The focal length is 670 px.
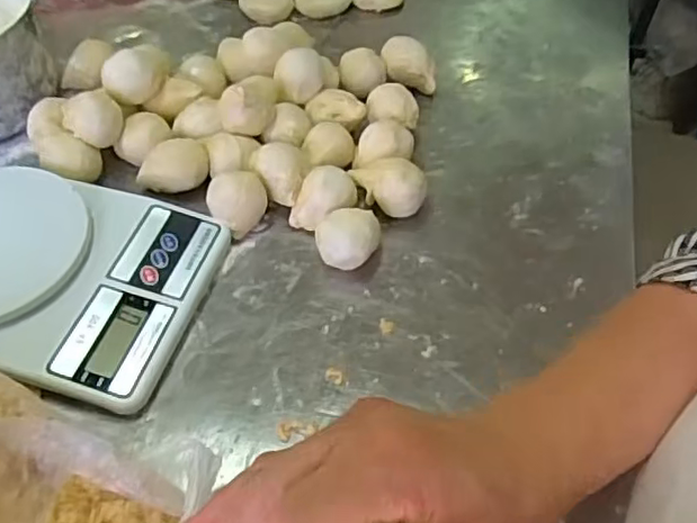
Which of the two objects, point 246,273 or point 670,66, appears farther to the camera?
point 670,66

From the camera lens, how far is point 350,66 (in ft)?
1.89

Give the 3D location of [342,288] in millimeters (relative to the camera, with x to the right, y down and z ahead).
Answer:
(-4, 19, 470)

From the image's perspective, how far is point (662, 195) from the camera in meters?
1.74

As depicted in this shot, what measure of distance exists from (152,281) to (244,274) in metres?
0.06

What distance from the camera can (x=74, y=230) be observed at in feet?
1.53

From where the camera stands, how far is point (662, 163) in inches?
67.83

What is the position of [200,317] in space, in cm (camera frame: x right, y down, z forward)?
(-10.0, 3.8, 45.3)

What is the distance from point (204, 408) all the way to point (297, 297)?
0.10 meters

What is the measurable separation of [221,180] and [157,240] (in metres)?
0.06

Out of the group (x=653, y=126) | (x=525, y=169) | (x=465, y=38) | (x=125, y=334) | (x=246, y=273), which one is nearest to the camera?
(x=125, y=334)

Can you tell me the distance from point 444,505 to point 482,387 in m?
0.19

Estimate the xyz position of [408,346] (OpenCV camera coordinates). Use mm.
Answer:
(39, 56, 438)

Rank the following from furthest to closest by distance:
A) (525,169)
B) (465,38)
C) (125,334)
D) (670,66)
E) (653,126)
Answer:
1. (653,126)
2. (670,66)
3. (465,38)
4. (525,169)
5. (125,334)

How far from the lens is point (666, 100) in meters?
1.59

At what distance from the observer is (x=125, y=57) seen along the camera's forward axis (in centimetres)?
52.4

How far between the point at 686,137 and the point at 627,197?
1373 millimetres

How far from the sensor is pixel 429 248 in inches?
19.25

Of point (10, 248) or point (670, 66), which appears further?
point (670, 66)

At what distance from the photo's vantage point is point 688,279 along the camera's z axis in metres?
0.32

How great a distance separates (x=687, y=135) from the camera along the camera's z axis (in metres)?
1.68

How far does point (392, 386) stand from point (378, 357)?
2.2 cm

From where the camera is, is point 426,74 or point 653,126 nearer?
point 426,74
